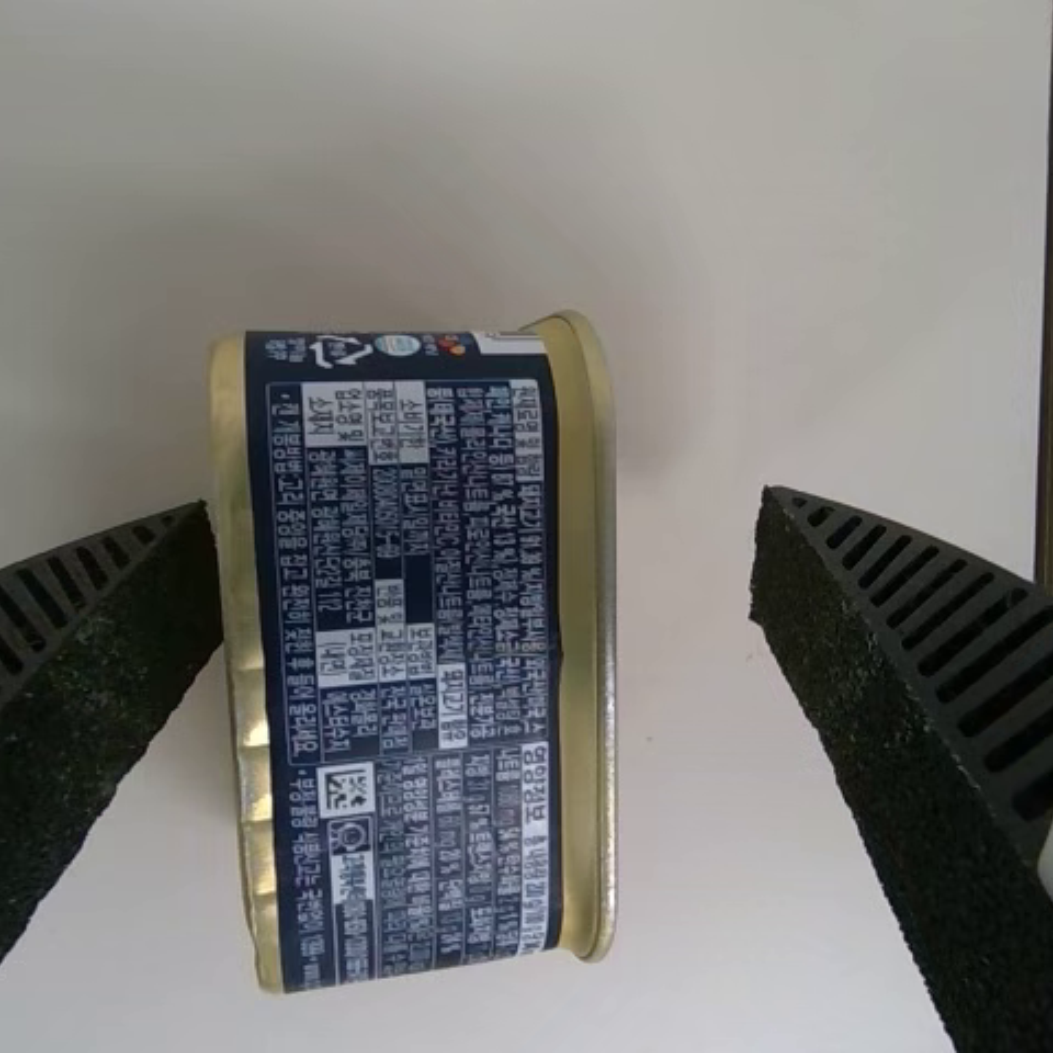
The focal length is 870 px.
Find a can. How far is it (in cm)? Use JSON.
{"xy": [417, 481], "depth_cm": 10.9}
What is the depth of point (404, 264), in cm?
15.4
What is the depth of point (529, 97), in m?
0.156
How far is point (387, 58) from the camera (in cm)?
14.7
